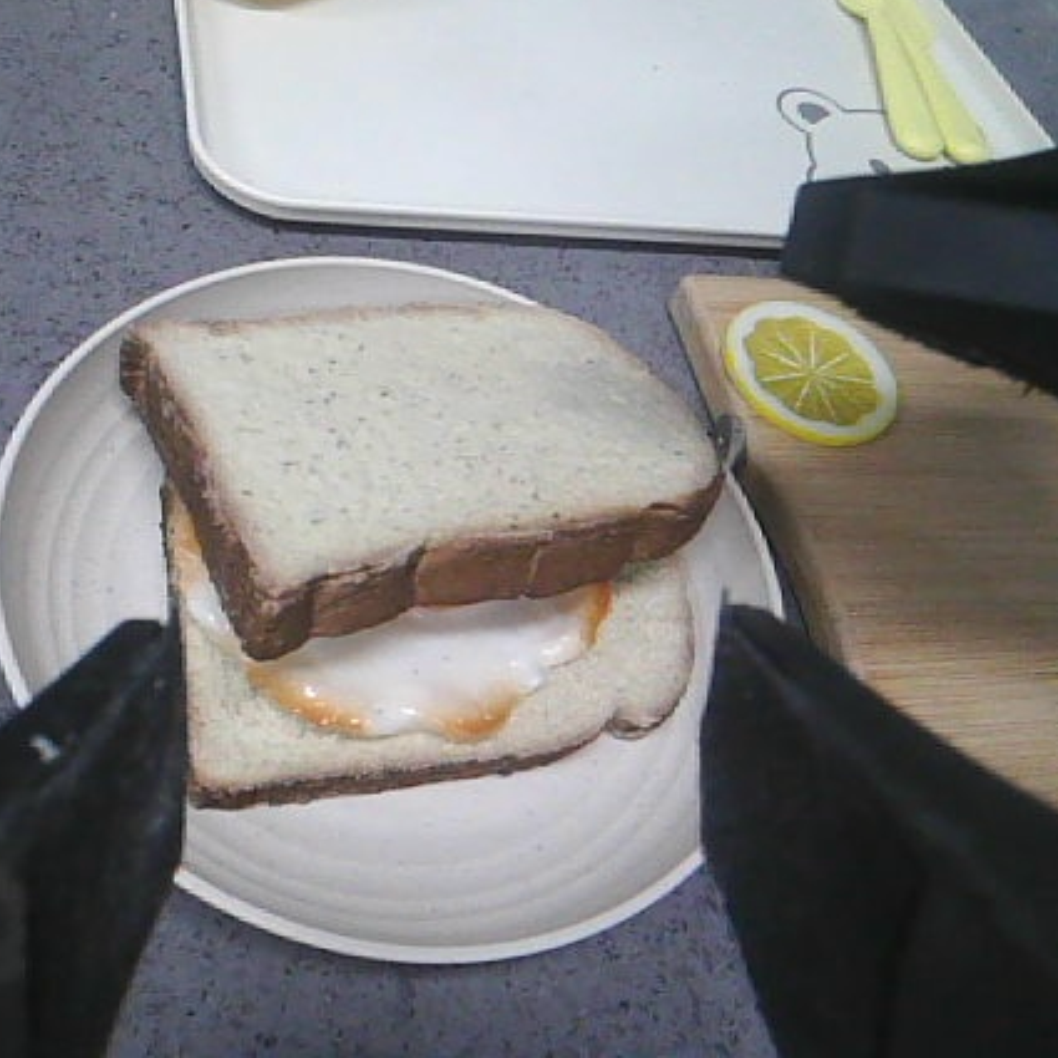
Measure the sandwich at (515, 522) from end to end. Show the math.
Physical span ≈ 13.5 cm
Endpoints: (170, 568), (715, 497)
Span in pixels = √((715 − 170)² + (568 − 497)²) = 550 px
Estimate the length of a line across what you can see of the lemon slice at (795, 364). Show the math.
Physical span ≈ 5.8 cm
Endpoints: (728, 331), (895, 415)
Span in pixels = √((895 − 728)² + (415 − 331)²) = 187 px
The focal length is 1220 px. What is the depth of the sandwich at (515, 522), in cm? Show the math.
Depth = focal length × physical span / span in pixels = 1220 × 13.5 / 550 = 29.9 cm
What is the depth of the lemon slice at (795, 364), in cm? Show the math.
Depth = focal length × physical span / span in pixels = 1220 × 5.8 / 187 = 37.8 cm
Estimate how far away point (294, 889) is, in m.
0.261
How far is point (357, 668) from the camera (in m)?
0.279
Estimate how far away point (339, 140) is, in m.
0.438
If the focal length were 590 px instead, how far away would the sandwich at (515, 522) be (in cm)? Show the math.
Depth = focal length × physical span / span in pixels = 590 × 13.5 / 550 = 14.5 cm
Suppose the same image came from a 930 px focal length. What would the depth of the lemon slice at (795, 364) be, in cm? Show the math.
Depth = focal length × physical span / span in pixels = 930 × 5.8 / 187 = 28.8 cm
